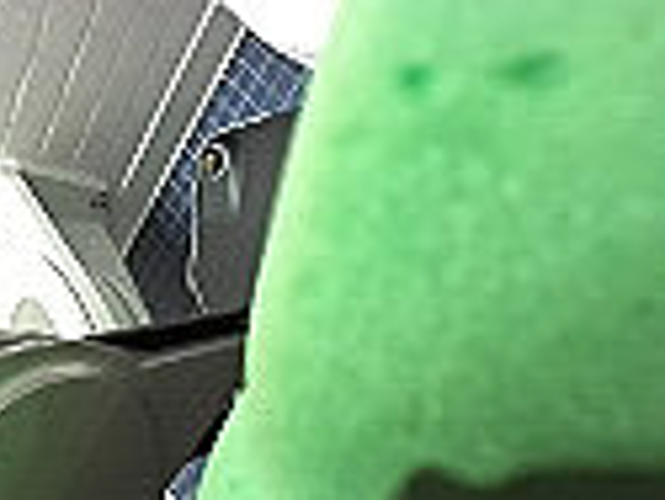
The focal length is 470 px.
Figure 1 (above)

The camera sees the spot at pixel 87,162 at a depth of one hundred four centimetres.
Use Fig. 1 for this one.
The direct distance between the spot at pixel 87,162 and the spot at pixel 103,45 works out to twenty-eight centimetres.
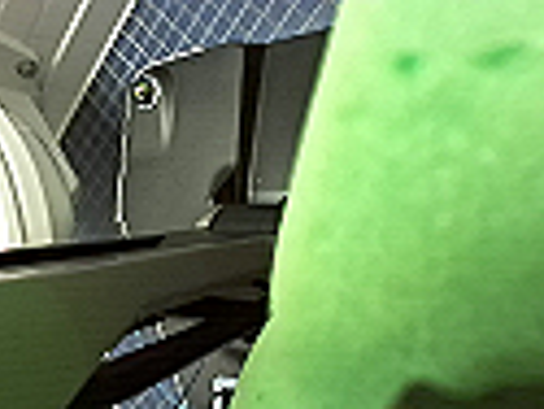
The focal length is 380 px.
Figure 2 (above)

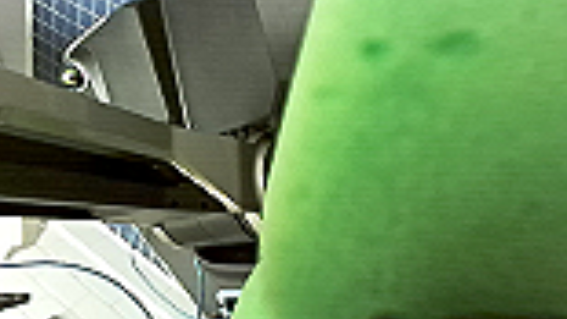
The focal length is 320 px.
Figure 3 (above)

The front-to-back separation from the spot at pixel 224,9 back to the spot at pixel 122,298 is fifty-six centimetres.
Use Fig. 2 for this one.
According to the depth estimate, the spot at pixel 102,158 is one hundred seven centimetres from the camera.
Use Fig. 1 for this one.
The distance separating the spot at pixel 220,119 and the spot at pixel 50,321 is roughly sixty-one centimetres.
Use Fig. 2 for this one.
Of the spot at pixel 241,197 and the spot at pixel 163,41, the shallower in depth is the spot at pixel 241,197.
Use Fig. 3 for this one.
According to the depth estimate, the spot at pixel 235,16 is forty-three centimetres from the camera.
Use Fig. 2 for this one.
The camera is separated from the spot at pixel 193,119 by fifty-seven centimetres.
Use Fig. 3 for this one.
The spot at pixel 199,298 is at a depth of fifty-three centimetres.
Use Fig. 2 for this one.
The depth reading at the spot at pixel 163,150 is fifty-nine centimetres.
